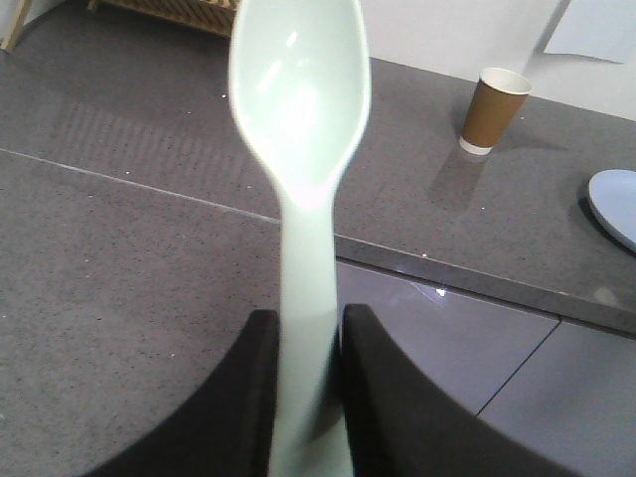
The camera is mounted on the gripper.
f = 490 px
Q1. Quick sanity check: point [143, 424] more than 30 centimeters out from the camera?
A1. Yes

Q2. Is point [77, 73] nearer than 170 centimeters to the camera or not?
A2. Yes

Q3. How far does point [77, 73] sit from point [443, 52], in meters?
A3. Approximately 0.745 meters

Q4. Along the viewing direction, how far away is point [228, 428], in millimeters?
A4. Approximately 69 millimeters

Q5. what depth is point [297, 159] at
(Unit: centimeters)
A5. Approximately 13.2 centimeters

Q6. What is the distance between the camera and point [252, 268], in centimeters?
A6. Approximately 60.9 centimeters

